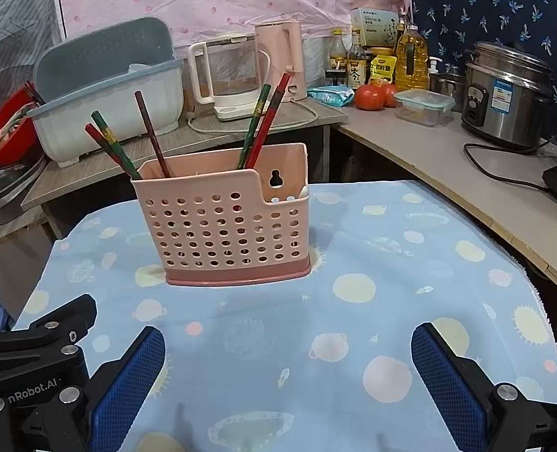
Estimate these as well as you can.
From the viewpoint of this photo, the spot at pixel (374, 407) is 22.1 centimetres away.
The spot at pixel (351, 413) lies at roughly 22.1 centimetres from the camera.
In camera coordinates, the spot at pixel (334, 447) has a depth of 19.6 centimetres.
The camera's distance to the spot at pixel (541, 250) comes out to 31.2 centimetres.
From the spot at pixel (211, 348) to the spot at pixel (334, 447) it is 15.5 centimetres.
